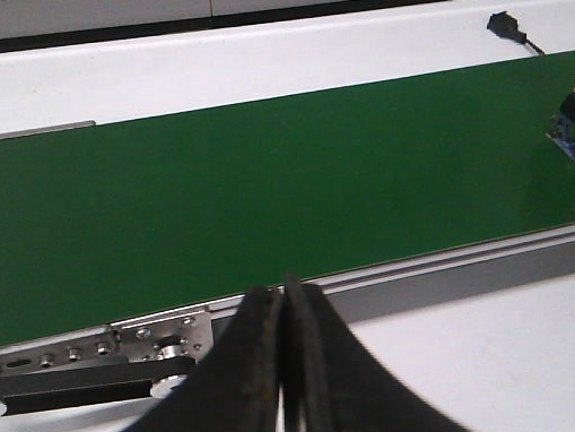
In this image, the depth of the point at 364,167 is roughly 36.3 cm.
The segment joining the point at 260,396 and the point at 484,312 has a length of 34.0 cm.
The distance from the camera to the point at 400,87 exceeds that to the point at 430,259 by 8.1 cm.
Between the point at 360,204 and the point at 260,396, the one more in the foreground is the point at 260,396.
Taking depth into account, the point at 364,167 and the point at 400,87 are 8.5 cm apart.
The z-distance from the camera to the point at 484,312 is 38.4 cm.
The 3D distance between the point at 430,259 and the point at 360,204 comes to 5.4 cm.
Measured from the camera, the point at 132,215 is 33.6 cm away.
